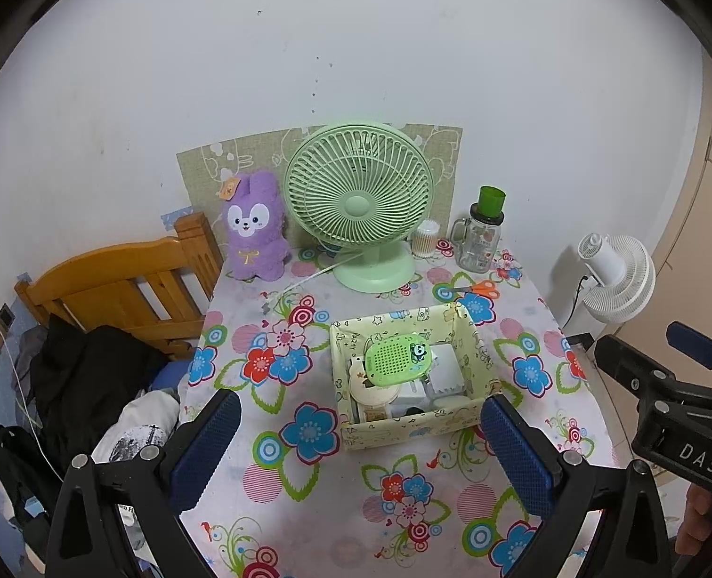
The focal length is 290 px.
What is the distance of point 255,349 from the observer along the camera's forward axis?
475 mm

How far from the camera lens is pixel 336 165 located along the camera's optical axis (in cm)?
34.7

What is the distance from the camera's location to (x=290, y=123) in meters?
0.481

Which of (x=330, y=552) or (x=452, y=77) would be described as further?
(x=452, y=77)

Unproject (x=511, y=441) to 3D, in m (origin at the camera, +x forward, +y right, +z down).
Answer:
(0.077, 0.053, 0.051)

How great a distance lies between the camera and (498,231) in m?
0.525

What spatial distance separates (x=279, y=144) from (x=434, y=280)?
0.421 metres

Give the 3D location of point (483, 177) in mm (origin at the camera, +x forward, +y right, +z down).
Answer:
(596, 296, -266)

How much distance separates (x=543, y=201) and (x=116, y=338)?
1.354 m

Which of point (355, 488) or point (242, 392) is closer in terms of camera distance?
point (355, 488)

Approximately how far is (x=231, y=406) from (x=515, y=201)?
0.767 metres

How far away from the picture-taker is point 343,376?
13.47 inches

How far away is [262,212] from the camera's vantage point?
0.528 m

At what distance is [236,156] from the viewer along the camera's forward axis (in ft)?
1.672

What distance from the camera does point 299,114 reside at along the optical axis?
18.56 inches

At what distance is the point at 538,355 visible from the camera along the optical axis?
1.440 feet

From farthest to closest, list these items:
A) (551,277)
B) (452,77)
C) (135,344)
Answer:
(551,277), (135,344), (452,77)

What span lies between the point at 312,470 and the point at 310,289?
1.139 ft

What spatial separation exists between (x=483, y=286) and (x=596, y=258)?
0.387 metres

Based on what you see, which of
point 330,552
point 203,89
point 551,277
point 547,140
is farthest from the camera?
point 551,277

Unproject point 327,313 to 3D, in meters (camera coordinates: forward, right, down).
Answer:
(0.528, -0.052, 0.045)

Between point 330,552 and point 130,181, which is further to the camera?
point 130,181

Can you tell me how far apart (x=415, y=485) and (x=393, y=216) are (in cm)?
37.1
